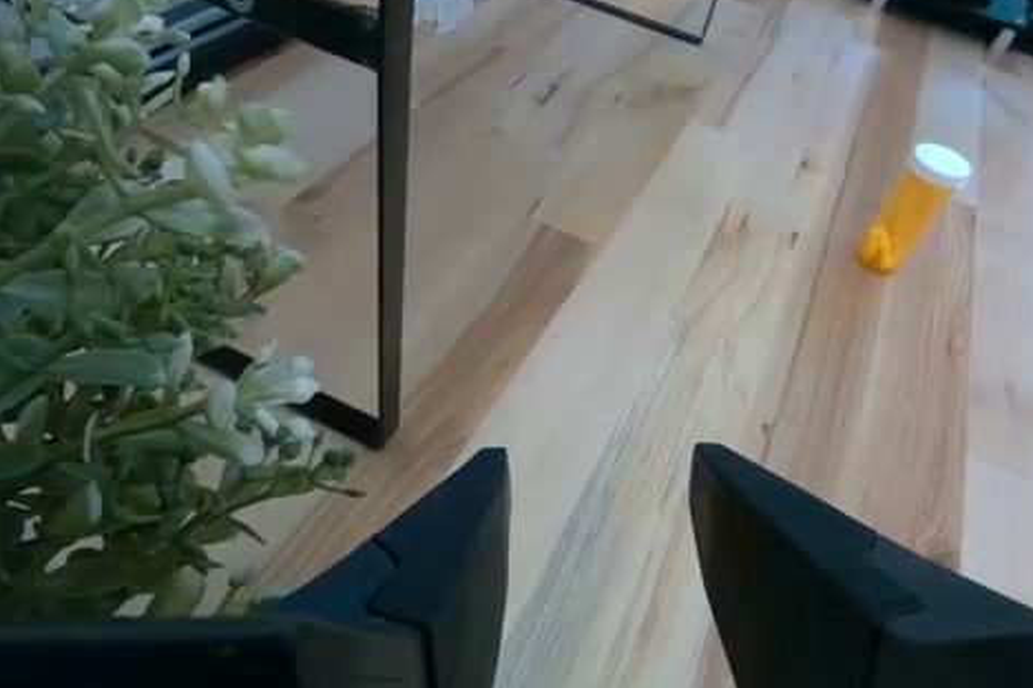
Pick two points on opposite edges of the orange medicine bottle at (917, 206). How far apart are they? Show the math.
True size: about 6.5 cm
Endpoints: (881, 272), (950, 148)
Apparent size = sqrt((950 - 881)^2 + (272 - 148)^2) = 142 px
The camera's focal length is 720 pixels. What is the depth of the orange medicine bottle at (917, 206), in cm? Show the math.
Depth = focal length * true size / apparent size = 720 * 6.5 / 142 = 33.0 cm
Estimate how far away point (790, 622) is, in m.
0.073
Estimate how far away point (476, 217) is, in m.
0.339
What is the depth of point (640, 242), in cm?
34.7
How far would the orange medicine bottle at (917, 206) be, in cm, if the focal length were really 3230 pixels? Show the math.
Depth = focal length * true size / apparent size = 3230 * 6.5 / 142 = 147.9 cm
